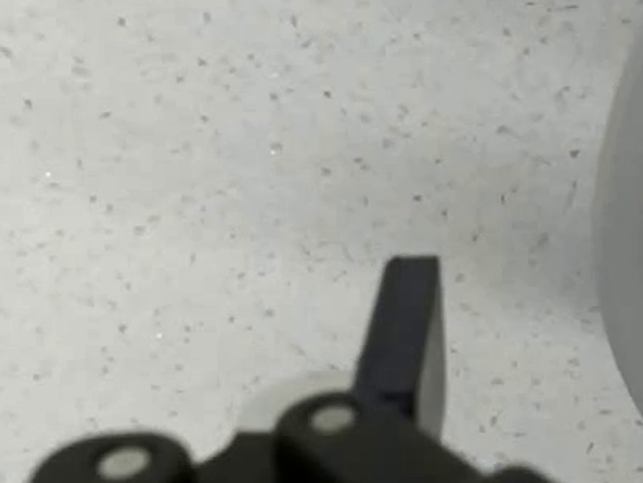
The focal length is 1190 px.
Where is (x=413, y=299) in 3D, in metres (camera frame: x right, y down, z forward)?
(0.011, 0.007, 0.144)

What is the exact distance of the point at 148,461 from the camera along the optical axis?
114mm

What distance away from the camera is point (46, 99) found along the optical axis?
0.335m

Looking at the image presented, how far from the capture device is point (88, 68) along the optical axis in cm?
32.6

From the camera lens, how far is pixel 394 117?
310 millimetres

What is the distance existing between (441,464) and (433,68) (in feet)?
0.663

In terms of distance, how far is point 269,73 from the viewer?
1.025 feet

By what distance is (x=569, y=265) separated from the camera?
0.321 meters

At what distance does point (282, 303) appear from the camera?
0.354 m

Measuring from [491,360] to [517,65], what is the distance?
0.096 metres

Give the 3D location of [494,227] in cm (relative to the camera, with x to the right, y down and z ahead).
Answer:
(4.7, -0.4, 32.1)

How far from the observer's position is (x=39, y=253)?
366mm

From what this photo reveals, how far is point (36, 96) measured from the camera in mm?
336

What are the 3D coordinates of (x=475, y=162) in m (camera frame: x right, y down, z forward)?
(0.041, -0.021, 0.311)
